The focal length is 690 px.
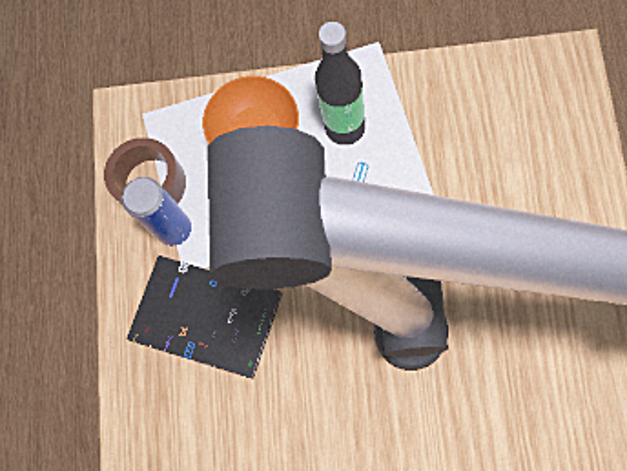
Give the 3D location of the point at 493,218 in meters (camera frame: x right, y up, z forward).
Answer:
(0.122, 0.011, 0.461)

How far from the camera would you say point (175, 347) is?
0.937 metres

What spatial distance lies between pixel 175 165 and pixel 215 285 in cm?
17.6

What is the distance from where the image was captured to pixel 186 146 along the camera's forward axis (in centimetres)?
104.1

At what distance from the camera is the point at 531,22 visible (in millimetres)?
1913

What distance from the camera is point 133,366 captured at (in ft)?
3.122

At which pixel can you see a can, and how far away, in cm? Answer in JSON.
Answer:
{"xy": [155, 210], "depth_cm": 87.3}

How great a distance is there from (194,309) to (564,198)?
0.539 metres

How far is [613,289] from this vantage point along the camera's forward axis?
0.491 meters

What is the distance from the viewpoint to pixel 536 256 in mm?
464

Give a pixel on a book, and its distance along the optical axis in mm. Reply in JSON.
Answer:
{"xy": [205, 318], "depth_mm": 945}

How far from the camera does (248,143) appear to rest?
414 mm

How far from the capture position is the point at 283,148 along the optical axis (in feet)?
1.358

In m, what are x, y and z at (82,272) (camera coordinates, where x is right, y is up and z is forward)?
(-0.596, -0.101, 1.832)
